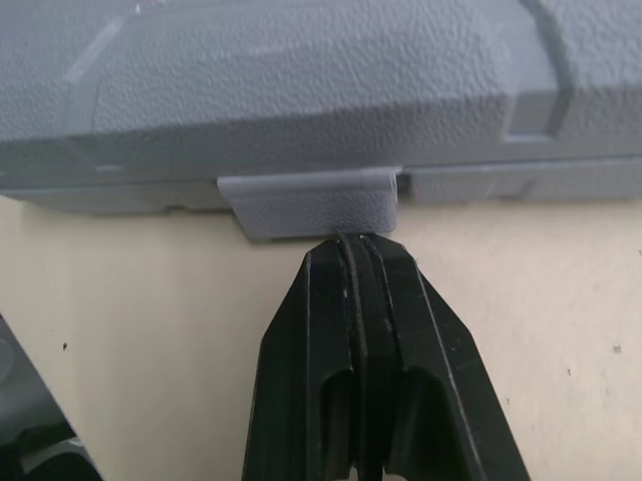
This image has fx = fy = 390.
Operator: How far are the point at (143, 86) and the point at (15, 102) from each other? (Unit: m)
Robot: 0.028
Operator: depth from camera for the point at (366, 304)
(Unit: m)
Robot: 0.066
Operator: Using depth, how far is the point at (137, 102) from the point at (366, 304)? (Unit: m)
Robot: 0.052
Operator: Distance from the point at (626, 405) to the point at (303, 129)? (Unit: m)
Robot: 0.083
Operator: In this photo, does the point at (143, 86) lie less than 0.16 meters from the point the shot was taken from?
Robot: yep
